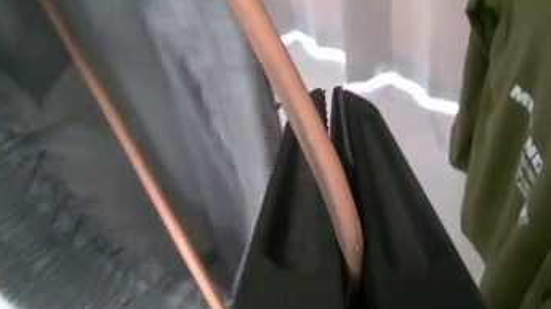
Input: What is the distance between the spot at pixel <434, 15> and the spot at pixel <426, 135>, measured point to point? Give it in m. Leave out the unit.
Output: 0.33
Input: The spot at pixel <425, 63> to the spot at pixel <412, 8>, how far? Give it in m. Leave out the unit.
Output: 0.18
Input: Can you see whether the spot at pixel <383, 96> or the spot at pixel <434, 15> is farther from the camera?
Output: spot at pixel <383, 96>
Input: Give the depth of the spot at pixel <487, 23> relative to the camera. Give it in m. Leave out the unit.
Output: 0.55
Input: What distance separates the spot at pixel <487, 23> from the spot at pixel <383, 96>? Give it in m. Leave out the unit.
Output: 1.01
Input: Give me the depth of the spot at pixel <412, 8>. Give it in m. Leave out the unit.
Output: 1.35
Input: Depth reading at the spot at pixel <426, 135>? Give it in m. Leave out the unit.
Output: 1.44
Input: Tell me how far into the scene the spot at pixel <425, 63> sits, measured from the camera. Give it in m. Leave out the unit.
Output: 1.45
